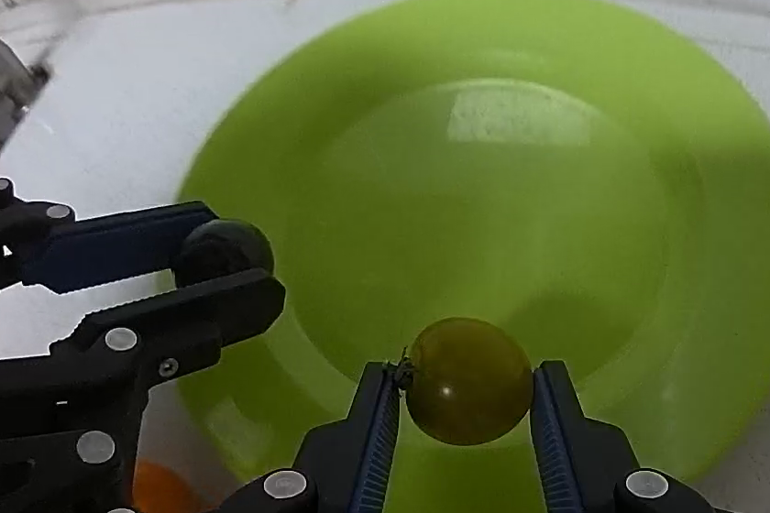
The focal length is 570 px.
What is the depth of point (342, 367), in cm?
16.8
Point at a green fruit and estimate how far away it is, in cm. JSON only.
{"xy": [467, 391], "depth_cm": 10.8}
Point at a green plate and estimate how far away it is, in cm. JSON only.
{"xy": [544, 164], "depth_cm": 19.8}
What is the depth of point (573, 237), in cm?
18.1
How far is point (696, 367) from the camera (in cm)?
14.3
